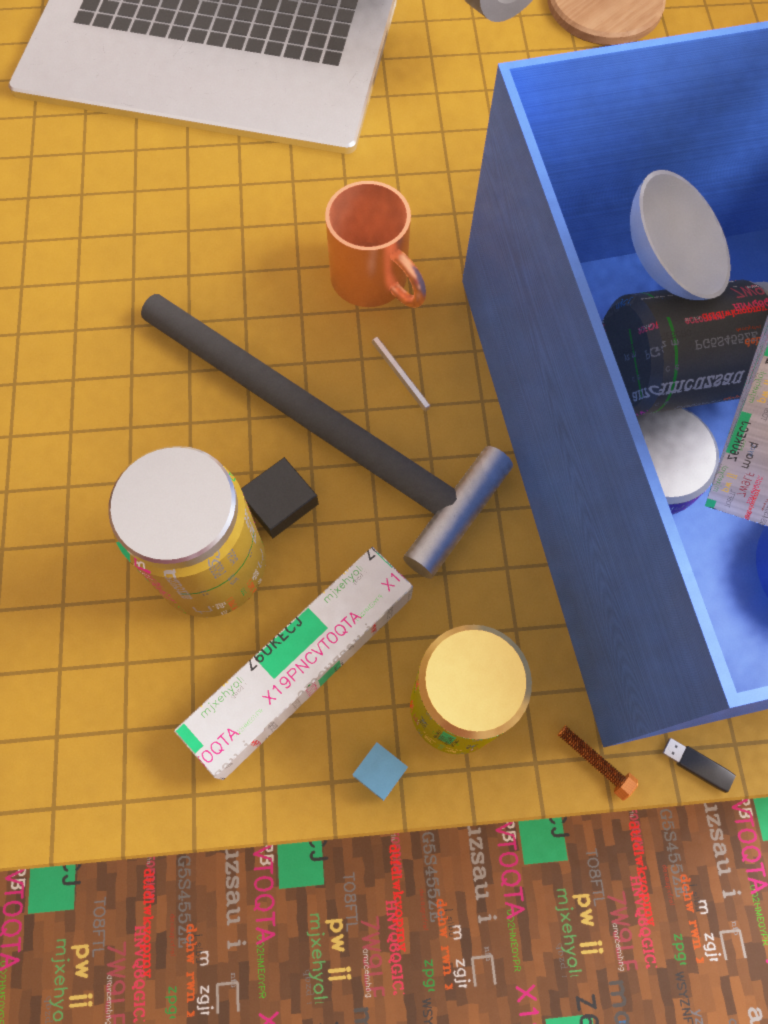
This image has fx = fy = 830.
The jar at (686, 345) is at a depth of 56.5 cm.
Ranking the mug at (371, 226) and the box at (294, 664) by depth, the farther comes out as the mug.
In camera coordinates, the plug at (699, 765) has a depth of 57.1 cm.
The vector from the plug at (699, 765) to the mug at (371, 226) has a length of 49.5 cm.
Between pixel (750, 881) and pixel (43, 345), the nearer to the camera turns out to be pixel (43, 345).
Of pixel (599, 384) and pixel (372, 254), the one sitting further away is pixel (372, 254).
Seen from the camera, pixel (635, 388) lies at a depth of 59.3 cm.
